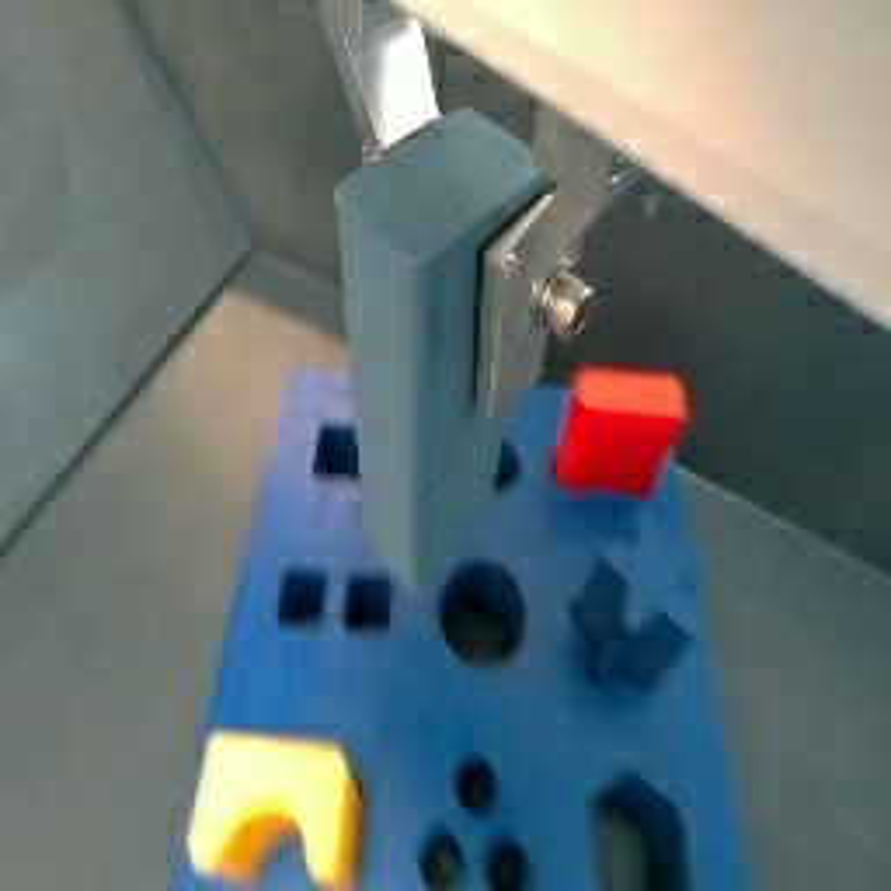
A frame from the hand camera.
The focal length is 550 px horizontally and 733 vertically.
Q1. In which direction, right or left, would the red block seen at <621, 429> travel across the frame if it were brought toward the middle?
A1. left

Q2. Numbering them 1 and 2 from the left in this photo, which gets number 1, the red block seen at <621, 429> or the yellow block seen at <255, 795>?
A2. the yellow block

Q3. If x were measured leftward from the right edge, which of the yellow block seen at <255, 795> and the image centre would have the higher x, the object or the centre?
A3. the object

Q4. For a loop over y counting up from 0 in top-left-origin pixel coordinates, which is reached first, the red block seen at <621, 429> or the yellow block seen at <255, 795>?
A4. the red block

